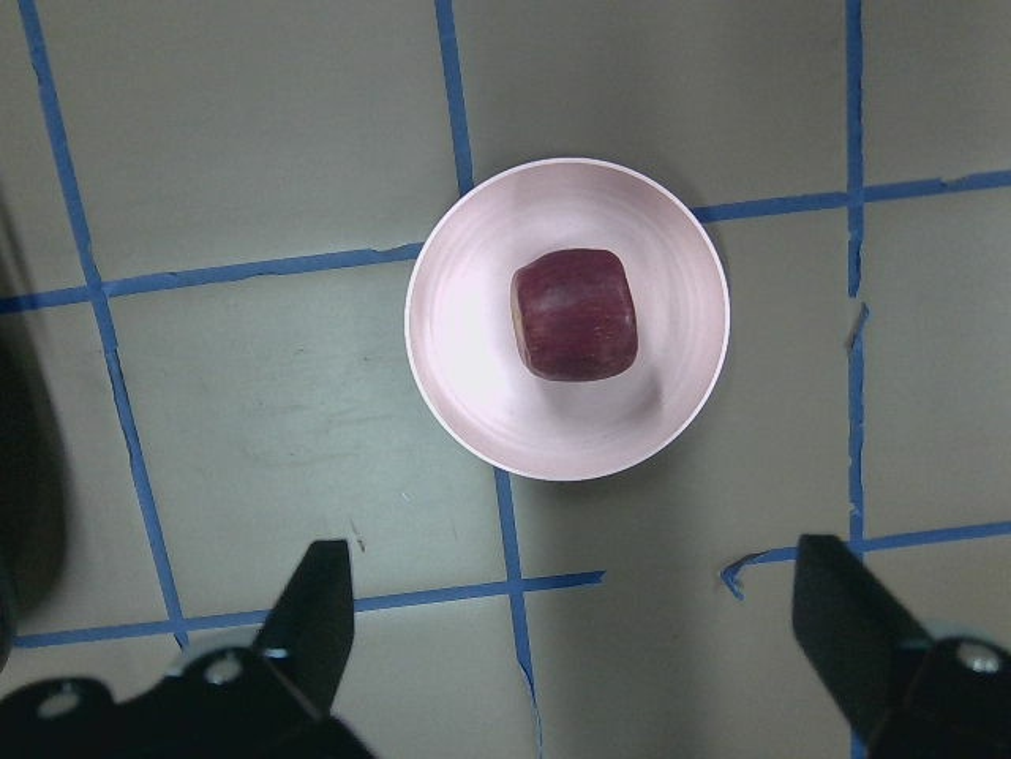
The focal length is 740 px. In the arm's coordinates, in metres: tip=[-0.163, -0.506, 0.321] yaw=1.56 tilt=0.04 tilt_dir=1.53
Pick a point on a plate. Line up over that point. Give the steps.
Plate: pixel (539, 427)
Spot straight below the gripper: (534, 357)
Gap right in the picture ≈ 0.005 m
Gap up in the picture ≈ -0.058 m
Picture right, in the arm's axes = (cos(yaw), sin(yaw)) = (cos(1.56), sin(1.56)) = (0.011, 1.000)
Picture up, in the arm's axes = (-sin(yaw), cos(yaw)) = (-1.000, 0.011)
Move = gap right × picture right + gap up × picture up = 0.005 × (0.011, 1.000) + (-0.058) × (-1.000, 0.011) = (0.058, 0.004) m
Target = tip + move = (-0.163, -0.506) + (0.058, 0.004) = (-0.105, -0.502) m
Length of the move = √(0.058² + 0.004²) = 0.058 m
Lined up to begin with (within 0.02 m)? 0.058 ≥ 0.02, so no
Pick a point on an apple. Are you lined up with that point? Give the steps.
Apple: pixel (574, 309)
Spot straight below the gripper: (534, 357)
Gap right in the picture ≈ 0.021 m
Gap up in the picture ≈ 0.026 m
Picture right, in the arm's axes = (cos(yaw), sin(yaw)) = (cos(1.56), sin(1.56)) = (0.011, 1.000)
Picture up, in the arm's axes = (-sin(yaw), cos(yaw)) = (-1.000, 0.011)
Move = gap right × picture right + gap up × picture up = 0.021 × (0.011, 1.000) + 0.026 × (-1.000, 0.011) = (-0.026, 0.021) m
Target = tip + move = (-0.163, -0.506) + (-0.026, 0.021) = (-0.189, -0.485) m
Length of the move = √((-0.026)² + 0.021²) = 0.033 m
Lined up (within 0.02 m)? 0.033 ≥ 0.02, so no
